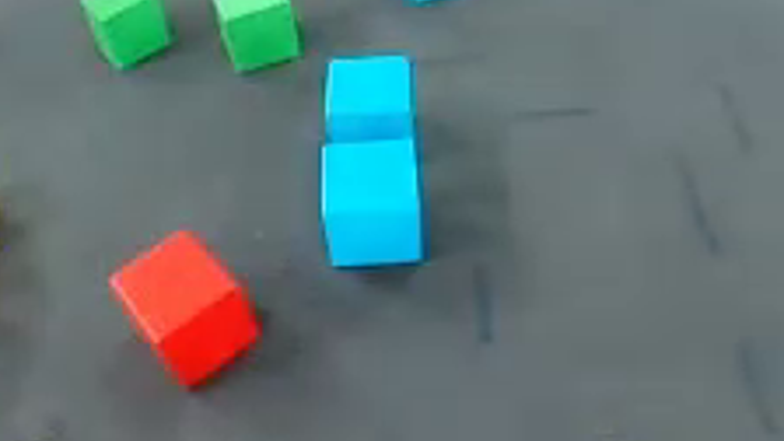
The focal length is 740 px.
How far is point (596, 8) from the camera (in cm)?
33.1
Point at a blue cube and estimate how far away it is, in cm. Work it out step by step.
Position in the image: (376, 229)
Opposite edges: (372, 141), (372, 264)
Apparent size = 264 - 141 = 123 px
Actual size: about 4.0 cm
Distance = focal length * actual size / apparent size = 740 * 4.0 / 123 = 24.1 cm
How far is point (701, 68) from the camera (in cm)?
29.6
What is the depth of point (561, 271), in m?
0.237
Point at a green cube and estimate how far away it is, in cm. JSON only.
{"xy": [250, 5], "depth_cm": 30.8}
